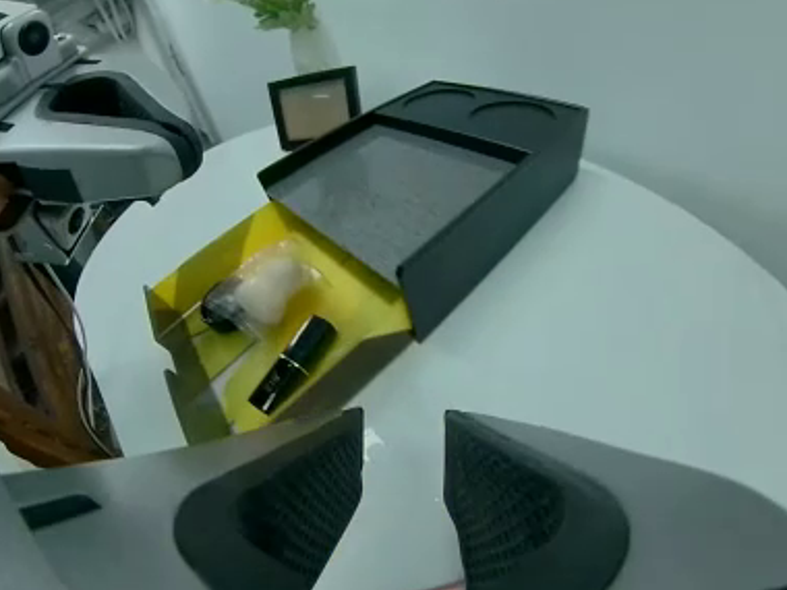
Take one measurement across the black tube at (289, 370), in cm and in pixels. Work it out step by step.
Real span ≈ 7.2 cm
Opposite edges: (262, 409), (325, 321)
Span in pixels = sqrt((325 - 262)^2 + (409 - 321)^2) = 108 px
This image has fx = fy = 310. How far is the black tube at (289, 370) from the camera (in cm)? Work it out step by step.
Depth = focal length * real span / span in pixels = 310 * 7.2 / 108 = 20.7 cm
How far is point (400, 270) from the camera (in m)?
0.16
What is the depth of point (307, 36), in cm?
38.2
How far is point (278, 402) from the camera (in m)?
0.18
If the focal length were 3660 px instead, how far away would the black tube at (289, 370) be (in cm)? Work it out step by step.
Depth = focal length * real span / span in pixels = 3660 * 7.2 / 108 = 244.0 cm
